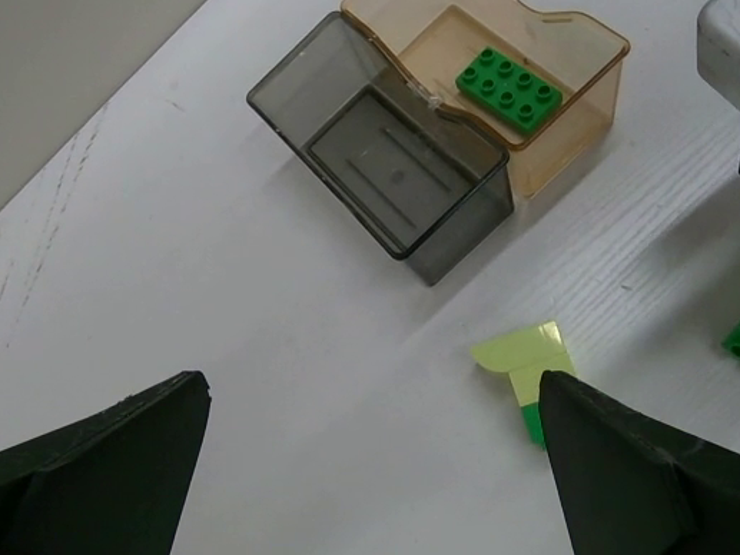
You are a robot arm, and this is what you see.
Query: What is the distance that the fingertips are from the bright dark green plastic brick at 493,82? Reply in plain English.
Result: About 27.1 centimetres straight-line.
Query: Robot self-check: advance 38 centimetres in gripper direction; still short of the grey container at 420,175? Reply YES or NO.
Result: NO
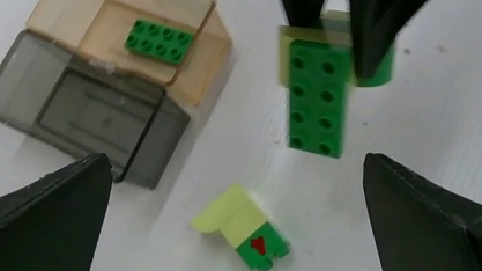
Query: What is the distance that the fingertips are from the bright dark green plastic brick at 161,43? Reply in plain English.
Result: About 28.7 centimetres straight-line.
